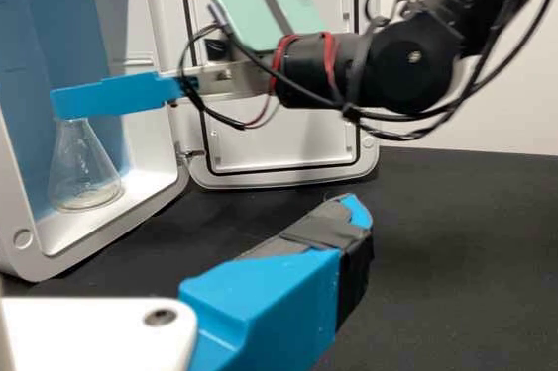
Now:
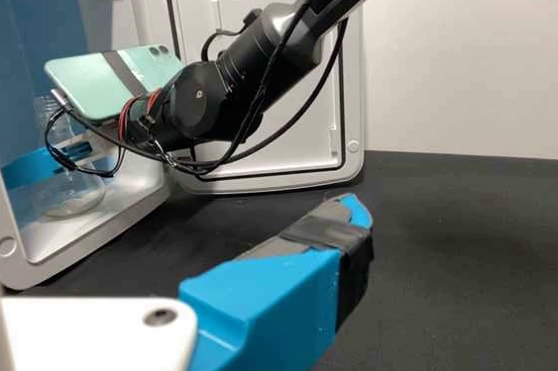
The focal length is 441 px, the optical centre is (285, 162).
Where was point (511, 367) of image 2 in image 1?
[532, 368]
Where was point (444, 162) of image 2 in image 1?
[460, 159]
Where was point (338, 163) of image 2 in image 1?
[352, 159]
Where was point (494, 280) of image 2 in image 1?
[512, 279]
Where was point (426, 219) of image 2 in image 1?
[442, 216]
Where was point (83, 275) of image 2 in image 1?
[98, 268]
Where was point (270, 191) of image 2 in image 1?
[283, 186]
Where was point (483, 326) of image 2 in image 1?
[502, 326]
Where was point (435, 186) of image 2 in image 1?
[451, 183]
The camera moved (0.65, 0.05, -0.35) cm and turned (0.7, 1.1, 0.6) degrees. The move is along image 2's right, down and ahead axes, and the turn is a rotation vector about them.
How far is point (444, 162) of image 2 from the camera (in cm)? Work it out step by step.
Match in image 1: (460, 159)
Lens distortion: small
With the camera's turn undone = (460, 159) rotated by (-0.7, -1.1, -0.6) degrees = (450, 163)
Parallax in x = 450 - 444 = 6 px, too small to triangulate
Estimated depth ≈ 70.0 cm
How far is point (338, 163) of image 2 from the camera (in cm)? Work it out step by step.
Match in image 1: (352, 159)
Lens distortion: small
With the camera's turn undone = (352, 159) rotated by (-0.7, -1.1, -0.6) degrees = (343, 164)
Parallax in x = 343 - 338 = 5 px, too small to triangulate
Estimated depth ≈ 62.3 cm
